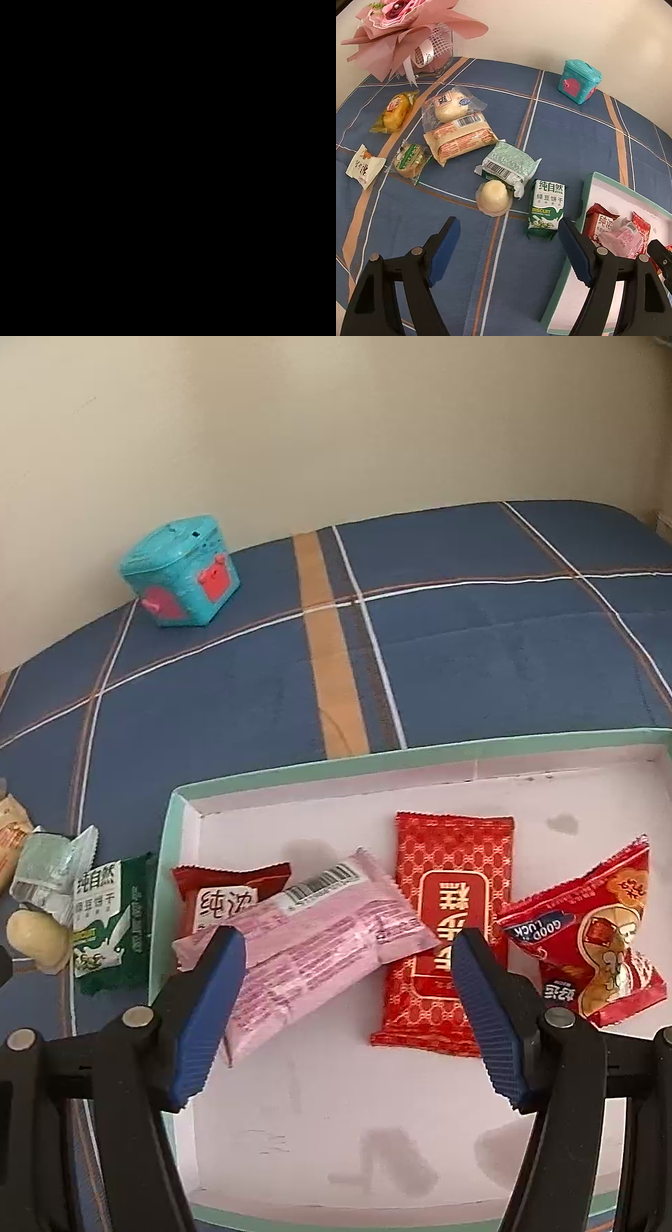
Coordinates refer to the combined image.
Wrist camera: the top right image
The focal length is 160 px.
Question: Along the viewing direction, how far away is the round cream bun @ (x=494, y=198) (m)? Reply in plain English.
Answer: The round cream bun @ (x=494, y=198) sits 0.176m from the camera.

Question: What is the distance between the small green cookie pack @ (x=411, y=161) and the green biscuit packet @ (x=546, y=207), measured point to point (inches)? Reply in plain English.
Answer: As the crow flies, the small green cookie pack @ (x=411, y=161) to the green biscuit packet @ (x=546, y=207) is 7.6in.

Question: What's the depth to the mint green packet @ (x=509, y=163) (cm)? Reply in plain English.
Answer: Seen from the camera, the mint green packet @ (x=509, y=163) lies at a depth of 20.5cm.

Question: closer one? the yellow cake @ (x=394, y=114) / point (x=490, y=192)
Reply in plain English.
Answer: Between the yellow cake @ (x=394, y=114) and point (x=490, y=192), the one closer to the camera is point (x=490, y=192).

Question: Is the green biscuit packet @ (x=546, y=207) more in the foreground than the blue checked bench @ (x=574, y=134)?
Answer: yes

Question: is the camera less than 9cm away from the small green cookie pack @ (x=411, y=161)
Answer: no

